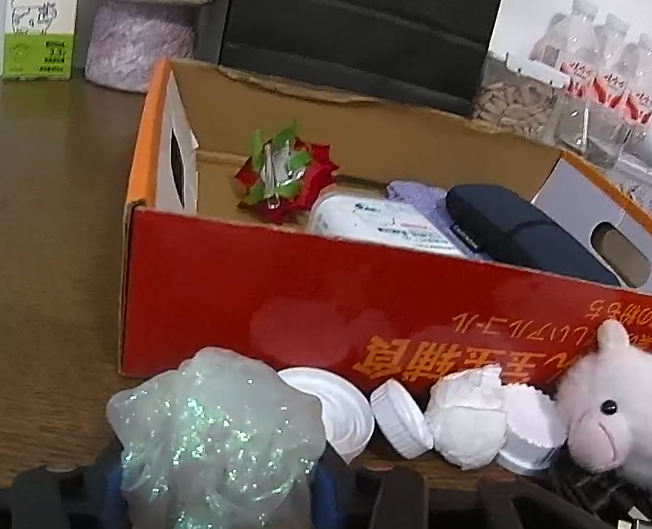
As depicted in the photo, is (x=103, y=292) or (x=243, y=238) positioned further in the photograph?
(x=103, y=292)

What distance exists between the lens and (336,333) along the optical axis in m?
0.198

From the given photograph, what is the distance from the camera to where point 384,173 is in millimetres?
423

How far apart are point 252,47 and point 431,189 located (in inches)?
8.72

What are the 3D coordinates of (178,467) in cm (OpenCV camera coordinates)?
(-3.0, 4.2, 10.9)

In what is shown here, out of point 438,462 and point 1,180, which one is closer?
point 438,462

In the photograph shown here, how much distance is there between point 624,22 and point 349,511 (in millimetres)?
742

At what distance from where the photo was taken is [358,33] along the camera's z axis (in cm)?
51.2

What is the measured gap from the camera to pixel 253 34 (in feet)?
1.630

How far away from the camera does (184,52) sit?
1.705 ft

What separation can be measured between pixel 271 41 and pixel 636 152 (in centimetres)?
52.2

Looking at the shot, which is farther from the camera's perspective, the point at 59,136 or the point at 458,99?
the point at 458,99

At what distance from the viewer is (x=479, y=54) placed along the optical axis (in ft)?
1.739

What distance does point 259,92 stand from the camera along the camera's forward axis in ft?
1.221

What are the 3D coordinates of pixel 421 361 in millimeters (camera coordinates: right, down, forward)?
(38, 37, 215)

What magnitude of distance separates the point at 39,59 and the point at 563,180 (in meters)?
0.502

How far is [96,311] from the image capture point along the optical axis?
0.226 meters
